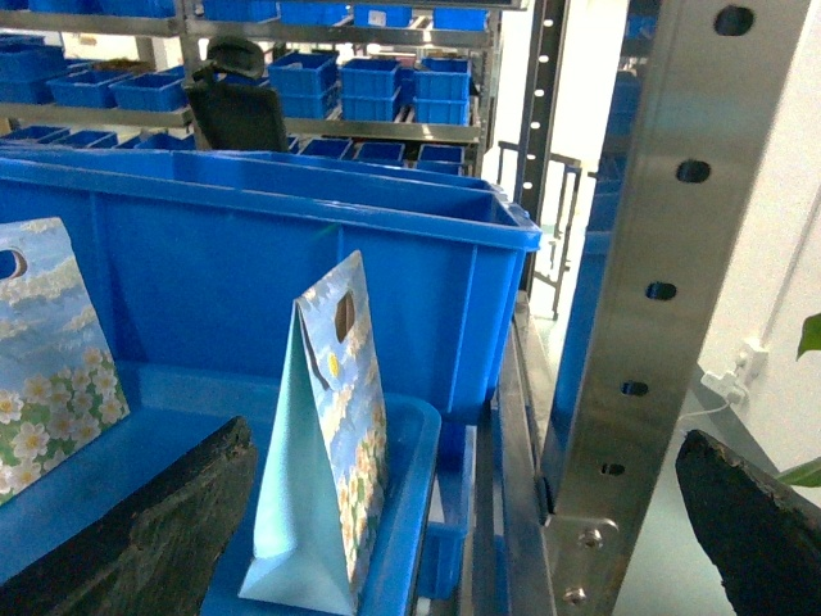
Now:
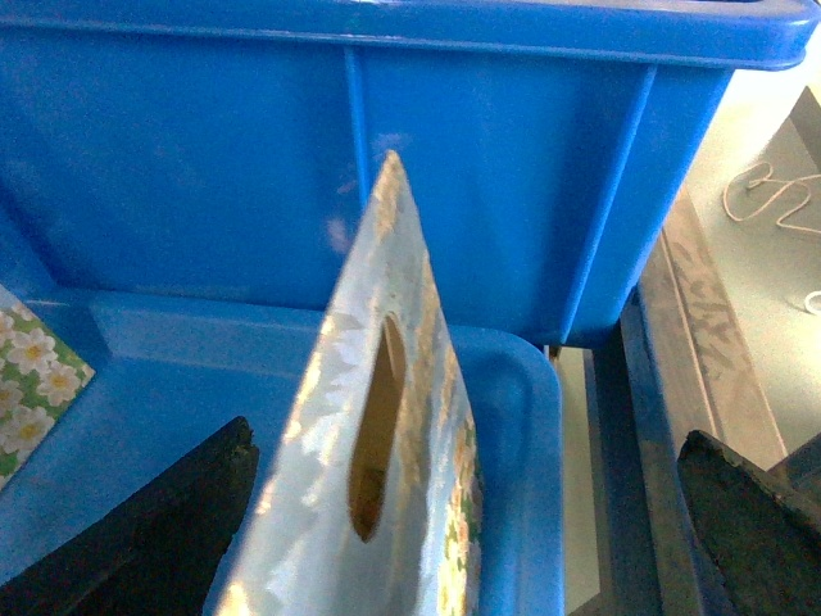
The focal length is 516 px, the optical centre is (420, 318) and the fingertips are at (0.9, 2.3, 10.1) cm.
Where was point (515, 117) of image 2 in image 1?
[419, 265]
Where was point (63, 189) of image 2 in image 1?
[144, 300]
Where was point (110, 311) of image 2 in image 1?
[152, 373]
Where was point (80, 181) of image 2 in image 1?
[156, 295]
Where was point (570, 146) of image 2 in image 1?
[445, 285]
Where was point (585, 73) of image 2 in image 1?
[450, 249]
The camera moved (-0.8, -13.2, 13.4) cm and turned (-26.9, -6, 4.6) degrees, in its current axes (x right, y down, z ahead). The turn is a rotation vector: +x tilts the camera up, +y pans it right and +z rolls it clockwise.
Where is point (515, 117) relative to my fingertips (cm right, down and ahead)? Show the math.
In image 1: (419, 265)
Lens distortion: small
Without the rotation = (419, 265) rotated by (26.9, 6, -4.6) degrees = (463, -17)
Shift in y = -17 - 117 = -134 px
Pixels from centre = -17 - 318 = -335 px
Depth = (focal length * move down - pixels from centre * move ahead) / shift = (516 * (-13.2) - (-335) * 13.4) / (-134) = (-6811.2 - (-4489)) / (-134) = -2322.2 / (-134) = 17.3 cm
Right of the camera = (x - centre x) * depth / focal length = (515 - 420) * 17.3 / 516 = 3.2 cm
Down from the camera = (y - centre y) * depth / focal length = (117 - 318) * 17.3 / 516 = -6.7 cm
From the fingertips = (right, down, depth) - fingertips = (3.2, -6.7, 17.3) - (0.9, 2.3, 10.1) = (2.3, -9.0, 7.2) cm
Between the fingers? no
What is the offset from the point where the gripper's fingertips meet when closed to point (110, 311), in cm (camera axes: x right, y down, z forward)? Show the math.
In image 1: (152, 373)
Lens distortion: small
Without the rotation = (152, 373) rotated by (26.9, 6, -4.6) degrees = (201, 146)
Shift in y = 146 - 311 = -165 px
Pixels from centre = 146 - 318 = -172 px
Depth = (focal length * move down - pixels from centre * move ahead) / shift = (516 * (-13.2) - (-172) * 13.4) / (-165) = (-6811.2 - (-2304.8)) / (-165) = -4506.4 / (-165) = 27.3 cm
Right of the camera = (x - centre x) * depth / focal length = (110 - 420) * 27.3 / 516 = -16.4 cm
Down from the camera = (y - centre y) * depth / focal length = (311 - 318) * 27.3 / 516 = -0.4 cm
From the fingertips = (right, down, depth) - fingertips = (-16.4, -0.4, 27.3) - (0.9, 2.3, 10.1) = (-17.3, -2.7, 17.2) cm
Between the fingers? no
